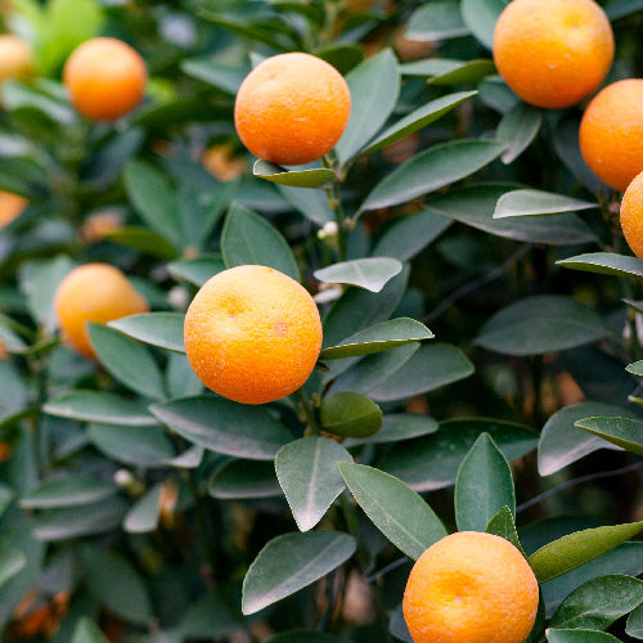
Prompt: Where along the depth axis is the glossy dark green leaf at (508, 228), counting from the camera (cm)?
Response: The glossy dark green leaf at (508, 228) sits about 45.2 centimetres away.

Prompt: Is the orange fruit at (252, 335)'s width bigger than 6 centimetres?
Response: Nope.

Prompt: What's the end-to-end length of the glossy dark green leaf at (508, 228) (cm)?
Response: 6.7 centimetres, roughly.

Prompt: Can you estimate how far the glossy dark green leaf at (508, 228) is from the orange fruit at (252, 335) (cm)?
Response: They're about 13.1 centimetres apart.

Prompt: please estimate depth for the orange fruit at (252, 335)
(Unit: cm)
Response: I'd estimate 37.2 centimetres.

